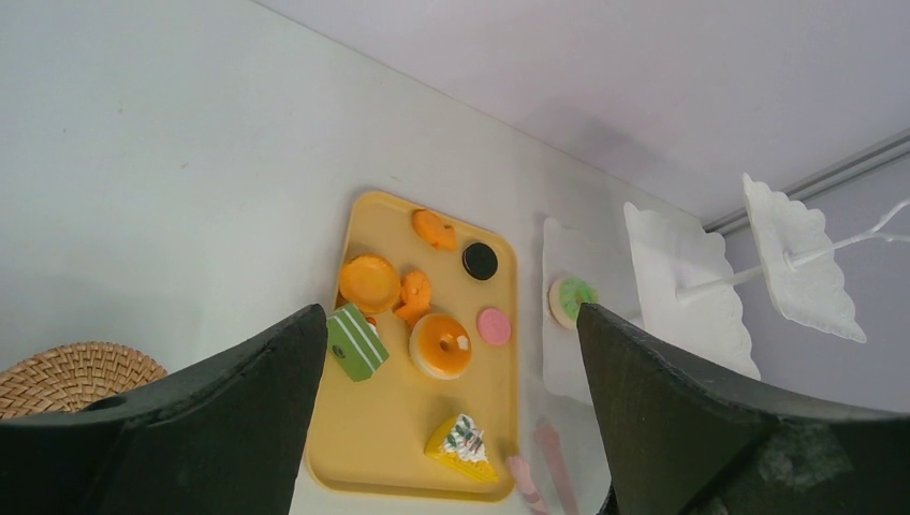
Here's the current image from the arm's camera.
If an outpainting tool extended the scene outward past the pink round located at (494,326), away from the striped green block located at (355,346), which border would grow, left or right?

Right

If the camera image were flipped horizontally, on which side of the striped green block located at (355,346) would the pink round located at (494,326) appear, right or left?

Left

